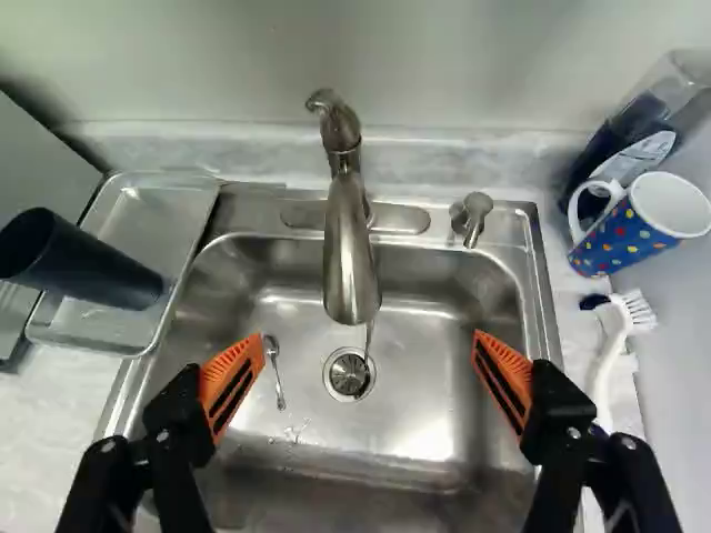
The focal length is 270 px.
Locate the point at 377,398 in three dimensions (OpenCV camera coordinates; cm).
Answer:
(2.3, 25.0, 54.7)

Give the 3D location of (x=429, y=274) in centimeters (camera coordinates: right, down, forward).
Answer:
(12.1, -0.4, 50.7)

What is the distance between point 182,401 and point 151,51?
469 millimetres

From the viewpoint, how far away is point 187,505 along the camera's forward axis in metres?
0.082

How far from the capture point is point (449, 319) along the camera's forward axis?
0.578 m

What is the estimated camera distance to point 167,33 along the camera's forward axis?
32.1cm

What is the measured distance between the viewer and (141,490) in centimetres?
10.6

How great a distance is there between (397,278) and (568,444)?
0.441 metres

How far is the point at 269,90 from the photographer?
14.98 inches

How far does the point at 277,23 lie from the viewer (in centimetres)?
30.4

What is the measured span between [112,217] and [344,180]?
51.8cm

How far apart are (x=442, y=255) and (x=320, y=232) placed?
0.693 ft

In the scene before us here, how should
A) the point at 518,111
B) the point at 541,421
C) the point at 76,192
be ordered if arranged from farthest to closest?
the point at 76,192 > the point at 518,111 > the point at 541,421

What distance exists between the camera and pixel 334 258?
21.7cm

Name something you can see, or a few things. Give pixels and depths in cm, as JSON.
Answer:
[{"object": "sink", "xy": [428, 429], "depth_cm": 51.1}]

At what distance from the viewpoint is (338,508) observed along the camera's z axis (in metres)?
0.386

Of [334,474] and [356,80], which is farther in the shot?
[334,474]

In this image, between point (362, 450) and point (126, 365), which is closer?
point (126, 365)
